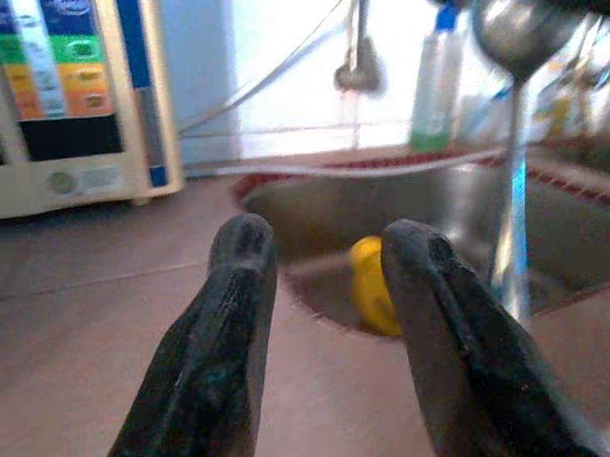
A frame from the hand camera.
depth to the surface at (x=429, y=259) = 0.082 metres
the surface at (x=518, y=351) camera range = 0.060 metres
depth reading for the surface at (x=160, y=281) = 0.272 metres
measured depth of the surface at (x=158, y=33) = 0.312 metres
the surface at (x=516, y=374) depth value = 0.057 metres
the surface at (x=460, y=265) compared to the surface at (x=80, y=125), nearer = The surface at (x=460, y=265)
